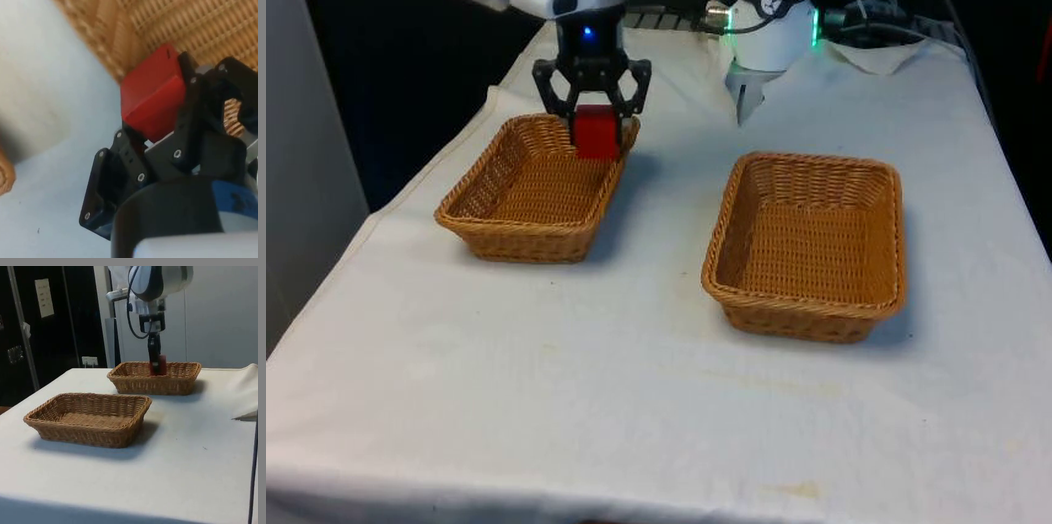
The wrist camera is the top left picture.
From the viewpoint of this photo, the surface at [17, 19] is 29.9 cm away.
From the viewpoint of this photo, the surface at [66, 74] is 34.0 cm away.
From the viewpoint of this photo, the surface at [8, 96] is 35.2 cm away.
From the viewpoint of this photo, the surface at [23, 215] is 49.1 cm away.
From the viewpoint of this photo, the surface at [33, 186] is 45.0 cm away.
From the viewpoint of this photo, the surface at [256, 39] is 31.6 cm away.
